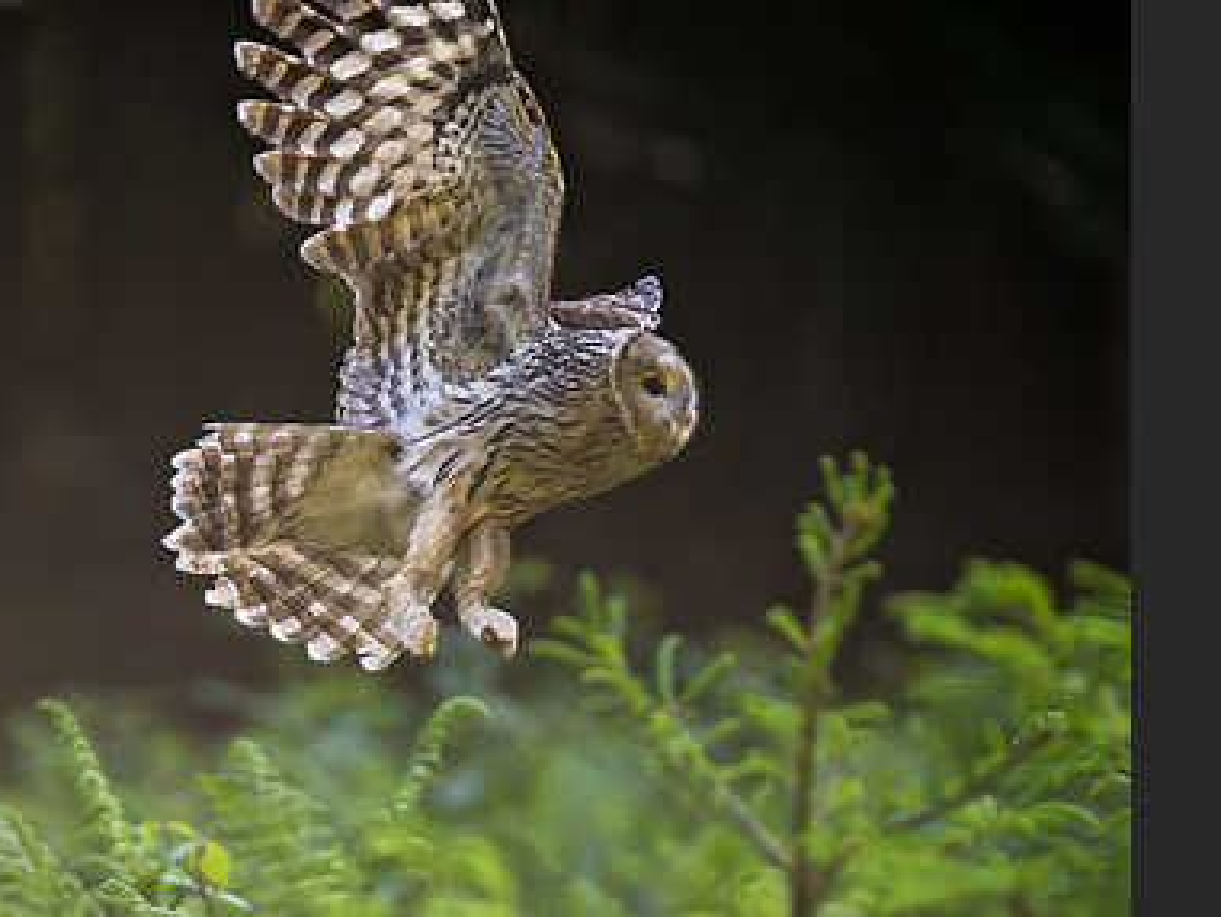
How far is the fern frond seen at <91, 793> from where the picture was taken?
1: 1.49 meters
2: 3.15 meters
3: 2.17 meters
3
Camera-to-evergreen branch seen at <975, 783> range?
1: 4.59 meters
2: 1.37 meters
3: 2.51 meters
3
